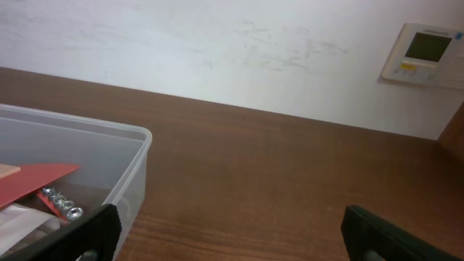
For alignment with the container at [44, 136], what lateral step should the arm take? (Unit: centimeters)
Answer:
left: 22.5
